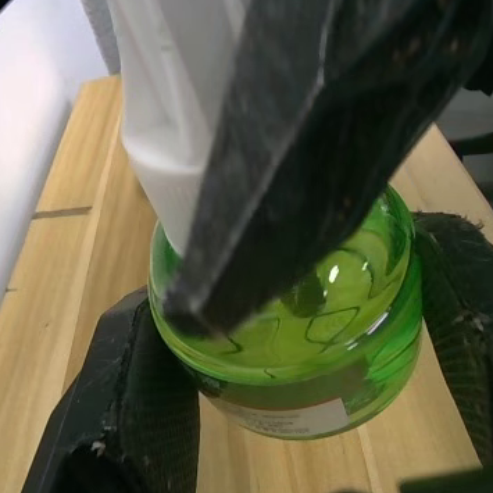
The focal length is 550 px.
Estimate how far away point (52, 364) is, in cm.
30.2
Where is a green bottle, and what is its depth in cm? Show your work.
Position in the image: (286, 315)
Edge pixels: (165, 343), (421, 301)
Size in pixels = √((421 - 165)² + (343 - 301)²) = 259 px
True size ≈ 3.8 cm
Distance = focal length × true size / size in pixels = 550 × 3.8 / 259 = 8.1 cm
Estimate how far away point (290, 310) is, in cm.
7.4
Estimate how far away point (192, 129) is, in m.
0.062
